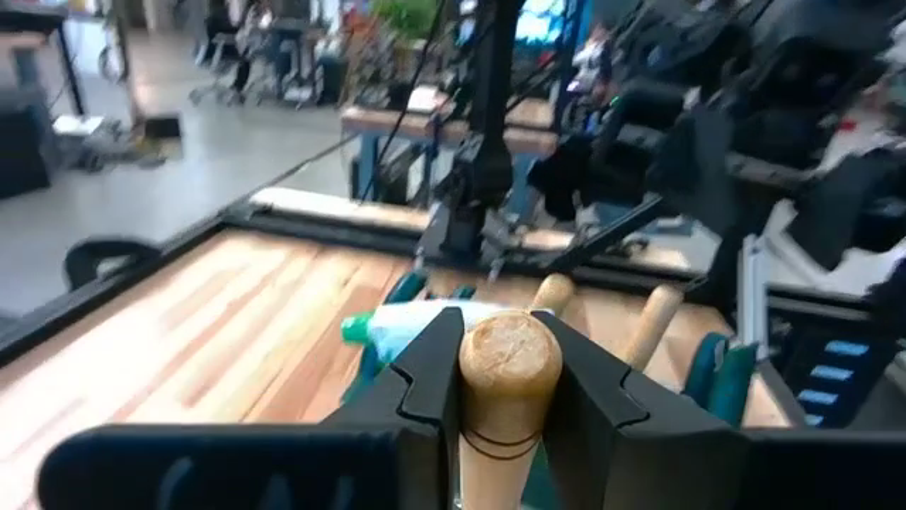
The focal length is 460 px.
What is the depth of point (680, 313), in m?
0.60
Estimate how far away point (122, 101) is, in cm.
397.1
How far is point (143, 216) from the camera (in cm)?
279.1
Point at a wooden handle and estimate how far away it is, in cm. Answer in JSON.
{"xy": [511, 359], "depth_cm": 8.1}
